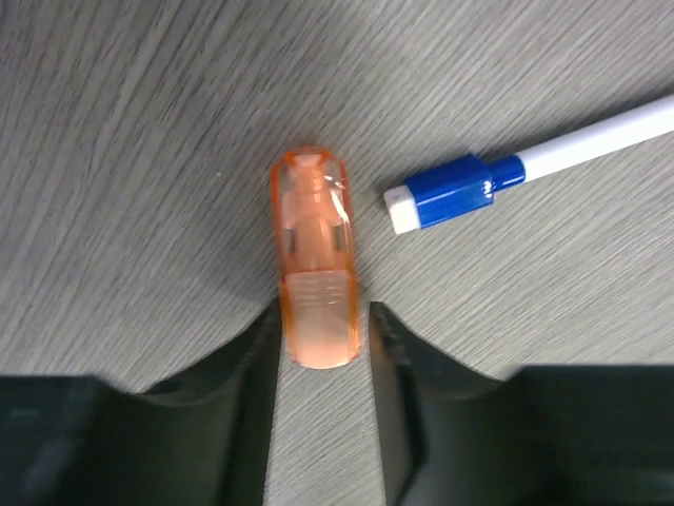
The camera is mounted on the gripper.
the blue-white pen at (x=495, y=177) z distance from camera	120 mm
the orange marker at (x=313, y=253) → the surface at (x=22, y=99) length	81 mm
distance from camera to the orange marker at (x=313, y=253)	120 mm
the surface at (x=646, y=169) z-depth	136 mm
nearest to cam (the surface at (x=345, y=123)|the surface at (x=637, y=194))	The surface at (x=345, y=123)
